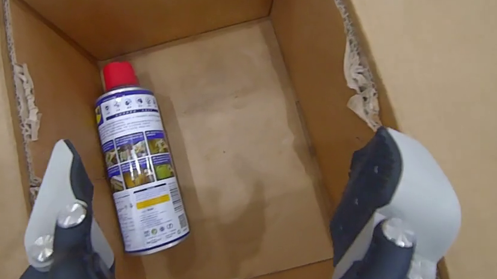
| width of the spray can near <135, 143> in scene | 0.062 m. |
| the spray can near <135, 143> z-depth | 0.275 m. |
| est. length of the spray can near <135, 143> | 0.193 m. |
